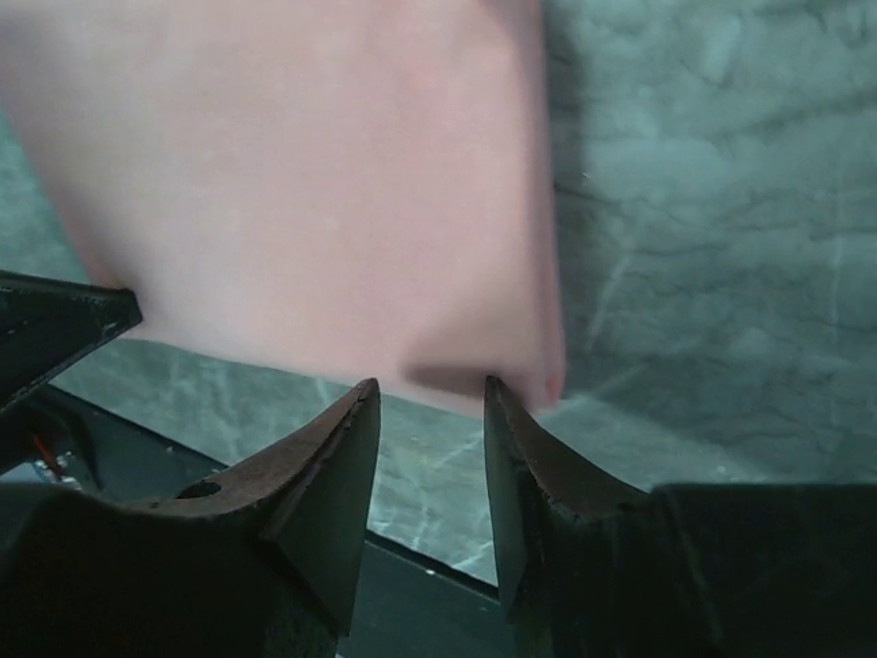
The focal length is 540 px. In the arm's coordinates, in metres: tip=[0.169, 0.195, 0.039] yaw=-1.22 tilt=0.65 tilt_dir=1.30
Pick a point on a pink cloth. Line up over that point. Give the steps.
Pink cloth: at (311, 178)
Going straight down, the gripper lands at: (457, 367)
Offset right in the image ≈ -0.047 m
Offset up in the image ≈ 0.050 m
Image right, in the arm's axes = (cos(yaw), sin(yaw)) = (cos(-1.22), sin(-1.22)) = (0.344, -0.939)
Image up, in the arm's axes = (-sin(yaw), cos(yaw)) = (0.939, 0.344)
Move = offset right × image right + offset up × image up = -0.047 × (0.344, -0.939) + 0.050 × (0.939, 0.344) = (0.031, 0.061) m
Target = tip + move = (0.169, 0.195) + (0.031, 0.061) = (0.200, 0.256) m
Distance to move = √(0.031² + 0.061²) = 0.068 m
Lined up to begin with (within 0.02 m)? 0.068 ≥ 0.02, so no
